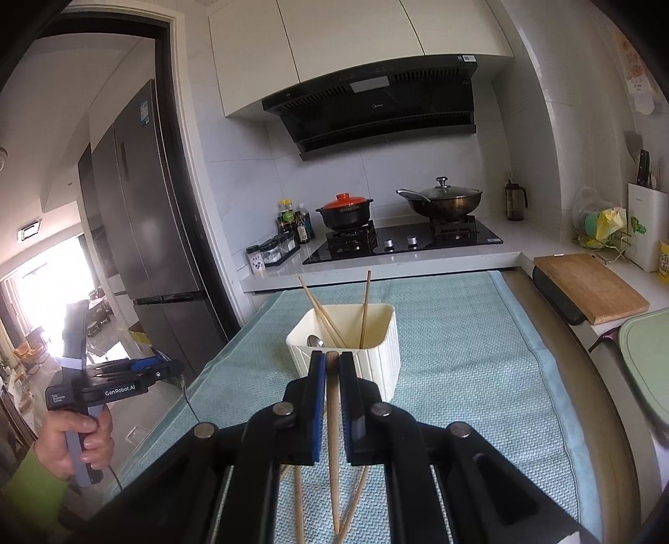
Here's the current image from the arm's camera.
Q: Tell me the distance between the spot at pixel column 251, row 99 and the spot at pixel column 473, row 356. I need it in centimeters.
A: Best guess: 118.2 centimeters.
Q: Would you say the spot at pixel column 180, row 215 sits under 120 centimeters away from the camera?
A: yes
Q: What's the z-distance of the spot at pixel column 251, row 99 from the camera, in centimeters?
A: It's roughly 82.9 centimeters from the lens.
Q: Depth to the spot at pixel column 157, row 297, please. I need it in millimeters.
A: Approximately 1168 millimeters.
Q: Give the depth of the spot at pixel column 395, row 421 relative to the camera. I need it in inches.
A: Around 2.6 inches.
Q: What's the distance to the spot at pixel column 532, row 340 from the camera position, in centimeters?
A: Its depth is about 39.2 centimeters.
